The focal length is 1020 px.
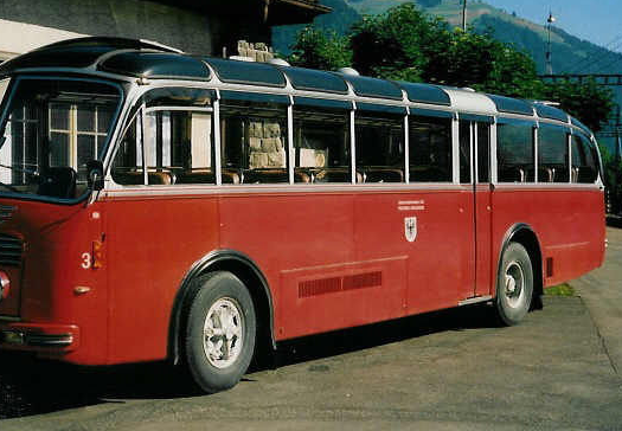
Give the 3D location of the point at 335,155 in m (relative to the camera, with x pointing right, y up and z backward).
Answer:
(0.24, 0.58, -10.00)

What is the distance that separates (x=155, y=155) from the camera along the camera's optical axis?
801 centimetres

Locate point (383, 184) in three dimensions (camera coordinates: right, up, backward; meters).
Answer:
(0.75, 0.33, -10.66)

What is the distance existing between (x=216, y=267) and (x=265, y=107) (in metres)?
1.58

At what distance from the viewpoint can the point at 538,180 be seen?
13.6 meters

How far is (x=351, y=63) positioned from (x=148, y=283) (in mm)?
18598

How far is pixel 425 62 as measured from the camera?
24.1m

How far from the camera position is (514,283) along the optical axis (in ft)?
42.7

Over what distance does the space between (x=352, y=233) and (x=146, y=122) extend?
2894 mm

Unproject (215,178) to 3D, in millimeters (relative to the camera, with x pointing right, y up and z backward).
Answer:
(-798, 309, -8460)

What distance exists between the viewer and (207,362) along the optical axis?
8.17 meters

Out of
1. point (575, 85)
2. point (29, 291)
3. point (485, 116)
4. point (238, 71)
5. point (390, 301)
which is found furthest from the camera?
point (575, 85)

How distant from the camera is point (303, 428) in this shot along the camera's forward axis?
279 inches

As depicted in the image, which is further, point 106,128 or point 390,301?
point 390,301

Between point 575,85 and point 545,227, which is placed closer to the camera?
point 545,227

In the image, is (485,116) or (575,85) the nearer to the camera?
(485,116)

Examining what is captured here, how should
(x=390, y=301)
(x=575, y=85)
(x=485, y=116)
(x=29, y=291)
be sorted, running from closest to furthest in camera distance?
1. (x=29, y=291)
2. (x=390, y=301)
3. (x=485, y=116)
4. (x=575, y=85)

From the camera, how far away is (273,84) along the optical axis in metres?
9.16

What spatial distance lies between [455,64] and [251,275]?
15.4m

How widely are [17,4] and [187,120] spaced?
5883 mm

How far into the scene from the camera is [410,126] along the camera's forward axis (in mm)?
11145

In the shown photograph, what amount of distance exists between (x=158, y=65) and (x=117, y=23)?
6.97m

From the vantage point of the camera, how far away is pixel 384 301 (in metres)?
10.5
